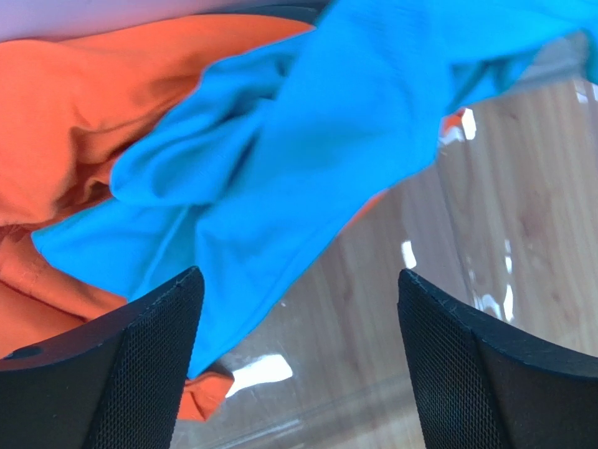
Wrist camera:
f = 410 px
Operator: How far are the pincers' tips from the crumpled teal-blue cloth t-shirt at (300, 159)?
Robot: ~7.5 centimeters.
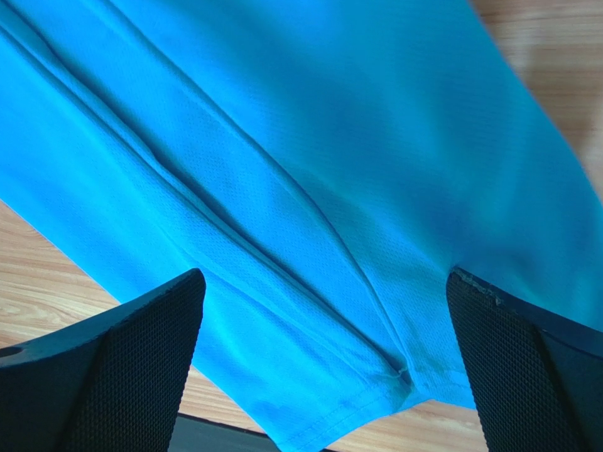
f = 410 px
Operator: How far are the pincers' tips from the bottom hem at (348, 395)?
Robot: ~10.4 centimeters.
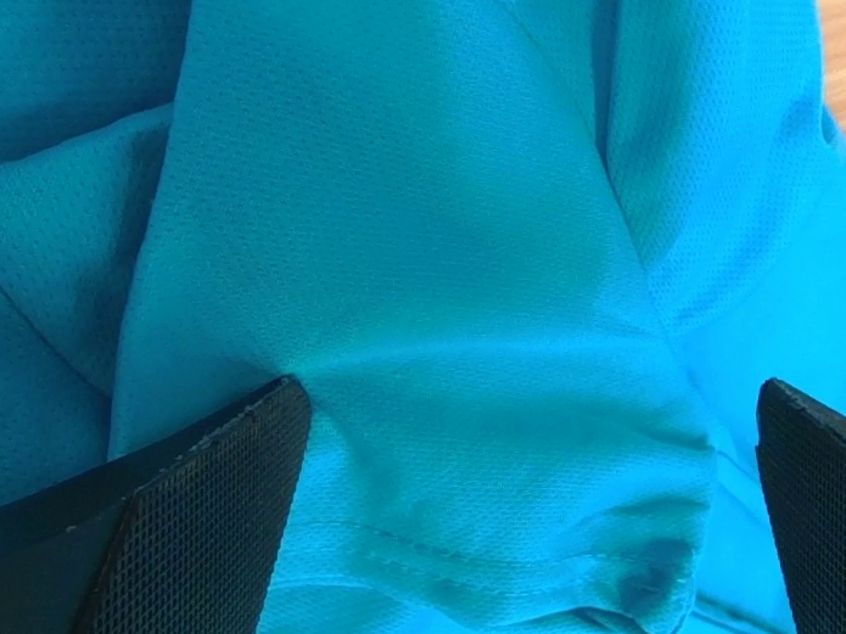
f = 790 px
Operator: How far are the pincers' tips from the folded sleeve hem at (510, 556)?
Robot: ~5.3 centimeters.
